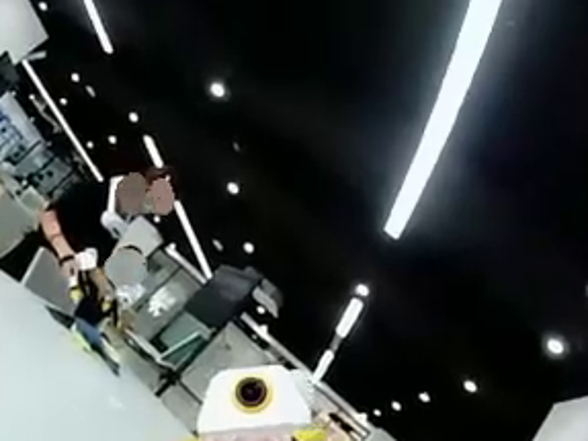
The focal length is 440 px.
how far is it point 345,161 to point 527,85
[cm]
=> 170.1
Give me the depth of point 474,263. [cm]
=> 308.5
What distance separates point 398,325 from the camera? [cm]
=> 441.9
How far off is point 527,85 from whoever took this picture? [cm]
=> 191.2
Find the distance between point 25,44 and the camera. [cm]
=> 441.2
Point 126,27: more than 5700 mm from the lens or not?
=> nope
